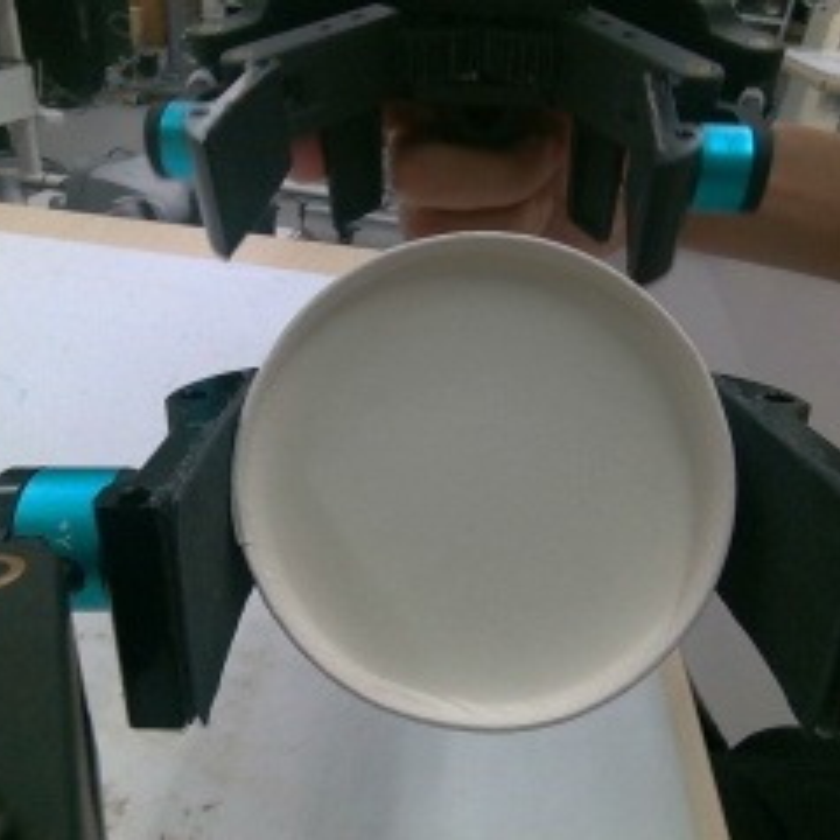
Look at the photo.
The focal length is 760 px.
How far off is the white paper cup from whoever took this picture?
Approx. 8.1 cm
Give me the width of the white paper cup, please.
Approx. 5.2 cm
